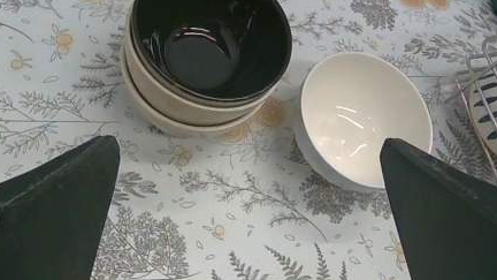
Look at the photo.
the beige bowl at pixel <166, 101> along-axis distance ahead of gripper ... 10.2cm
lateral gap from the fingertips to the white bowl at pixel <358, 101> ... Right by 9.5cm
sideways move to the beige bowl at pixel <166, 101> ... Left by 5.6cm
fingertip plane to the white bowl at pixel <358, 101> ... 17.5cm
